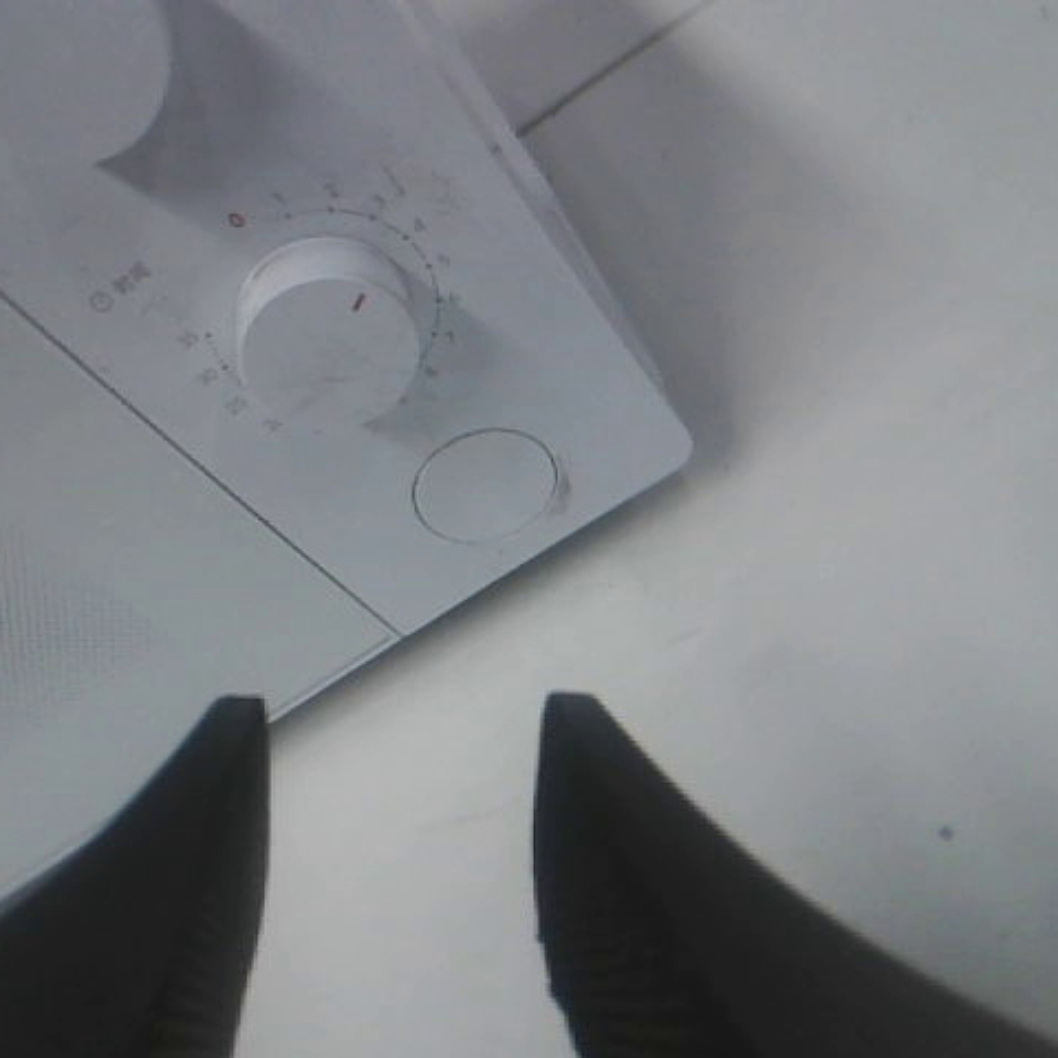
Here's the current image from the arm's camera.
range to the round button at (490,483) ... 0.265m.
the round button at (490,483) measured width ... 0.035m.
